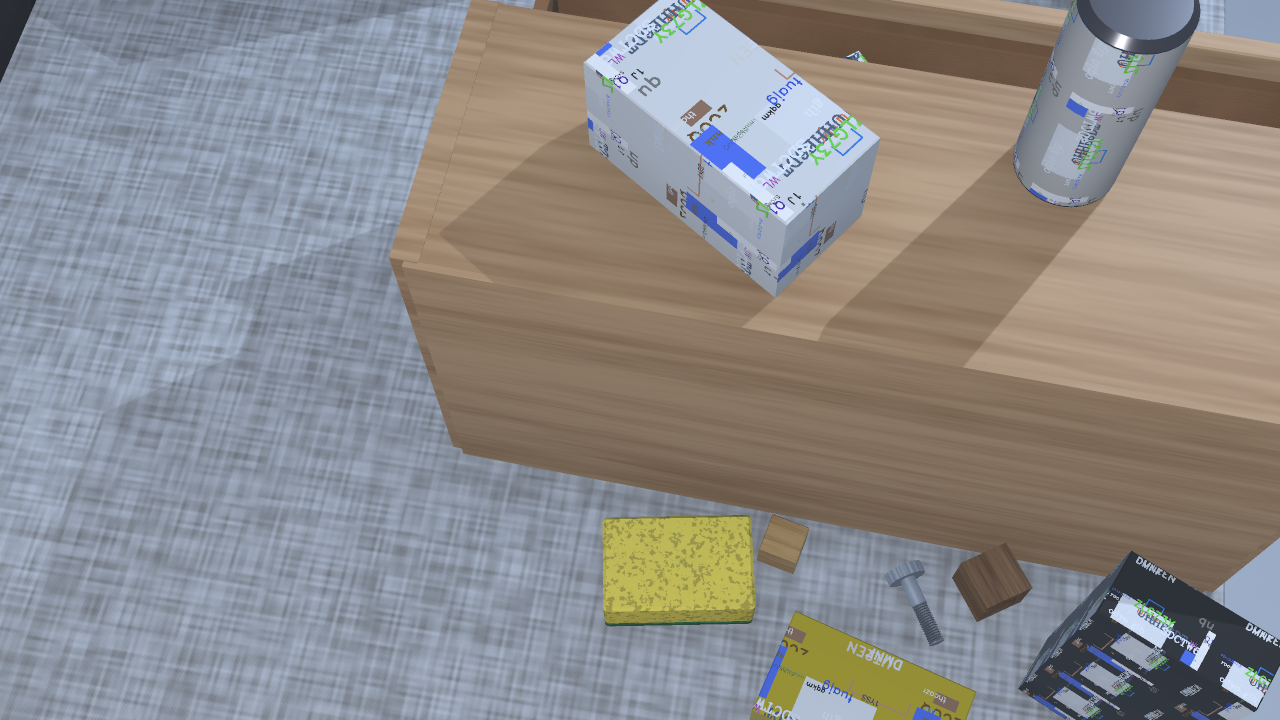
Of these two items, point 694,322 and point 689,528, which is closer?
point 694,322

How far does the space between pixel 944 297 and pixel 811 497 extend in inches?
8.68

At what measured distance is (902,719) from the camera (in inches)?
32.74

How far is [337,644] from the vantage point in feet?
2.970

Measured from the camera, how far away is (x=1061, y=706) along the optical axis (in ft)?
2.843

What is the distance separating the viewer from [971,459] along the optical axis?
79.7 cm

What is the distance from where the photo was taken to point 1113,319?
2.333 feet

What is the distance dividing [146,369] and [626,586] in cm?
36.8

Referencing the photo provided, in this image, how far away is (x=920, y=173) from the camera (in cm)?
74.8

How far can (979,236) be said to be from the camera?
0.732 meters

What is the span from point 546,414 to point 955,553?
279 mm

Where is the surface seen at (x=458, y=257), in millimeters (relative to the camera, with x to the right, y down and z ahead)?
(-91, -51, 730)

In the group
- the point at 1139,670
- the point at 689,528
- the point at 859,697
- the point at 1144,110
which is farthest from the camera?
the point at 689,528

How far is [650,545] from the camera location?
0.892 m

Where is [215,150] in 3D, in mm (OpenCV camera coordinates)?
(-310, -153, 1062)

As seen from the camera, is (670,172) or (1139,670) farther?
(1139,670)

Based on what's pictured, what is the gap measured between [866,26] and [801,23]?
0.122 feet
